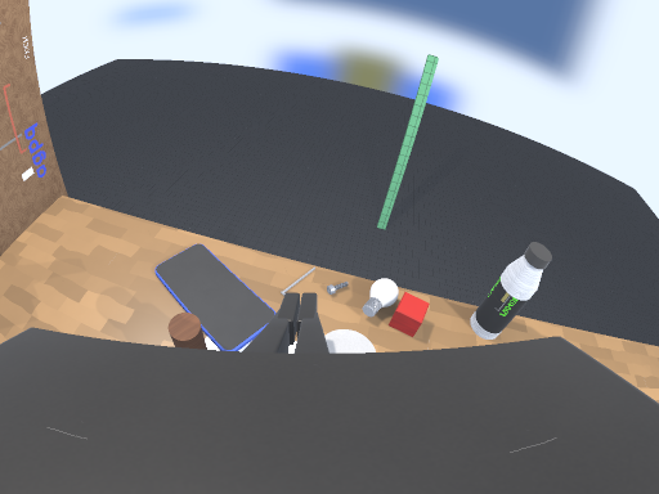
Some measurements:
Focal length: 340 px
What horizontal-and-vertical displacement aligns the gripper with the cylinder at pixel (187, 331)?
0.113 m left, then 0.069 m down.
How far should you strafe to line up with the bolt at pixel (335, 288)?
0.025 m right.
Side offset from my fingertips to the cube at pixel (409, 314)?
0.107 m right.
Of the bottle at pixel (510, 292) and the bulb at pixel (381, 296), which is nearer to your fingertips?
The bulb.
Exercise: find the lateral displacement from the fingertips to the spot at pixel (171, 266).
0.178 m left.
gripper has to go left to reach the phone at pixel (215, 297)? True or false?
True.
